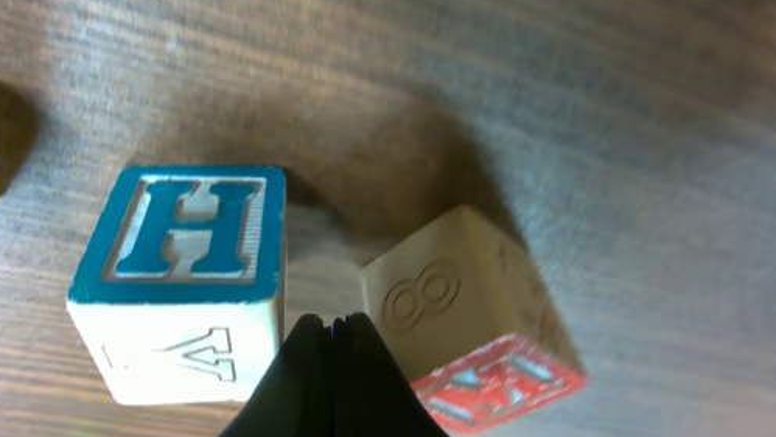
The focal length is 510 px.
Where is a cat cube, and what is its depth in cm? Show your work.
Location: (459, 308)
Opposite edges: (418, 230), (521, 413)
Size in pixels = sqrt((521 - 418)^2 + (413 - 230)^2) = 210 px
True size: about 4.0 cm
Depth = focal length * true size / size in pixels = 510 * 4.0 / 210 = 9.7 cm
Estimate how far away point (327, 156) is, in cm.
9.5
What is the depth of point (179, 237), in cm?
8.0
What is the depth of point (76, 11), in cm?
7.4
